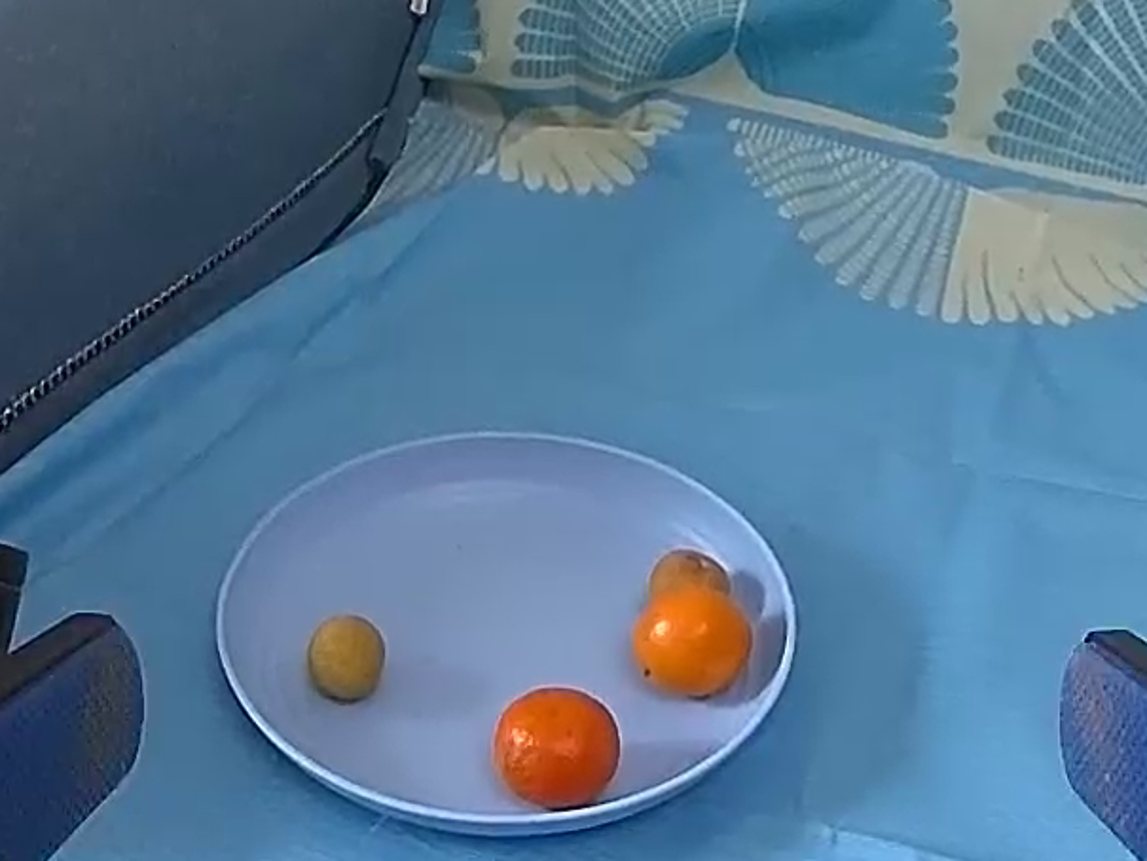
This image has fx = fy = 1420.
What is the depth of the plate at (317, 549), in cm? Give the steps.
Real span ~ 20.0 cm
Edge pixels: (215, 634), (795, 634)
Span in pixels = 795 - 215 = 580 px
Depth = focal length * real span / span in pixels = 1420 * 20.0 / 580 = 49.0 cm
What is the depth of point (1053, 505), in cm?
56.9
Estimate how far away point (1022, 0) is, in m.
0.768
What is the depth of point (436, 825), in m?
0.408
